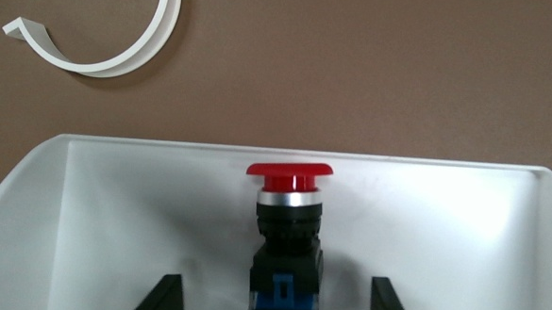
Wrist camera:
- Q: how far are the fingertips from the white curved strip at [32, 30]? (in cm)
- Around 36.7 cm.
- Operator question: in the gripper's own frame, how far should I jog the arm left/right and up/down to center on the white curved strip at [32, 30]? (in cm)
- 25.3 cm left / 16.0 cm up.
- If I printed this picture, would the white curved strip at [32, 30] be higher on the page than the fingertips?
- Yes.
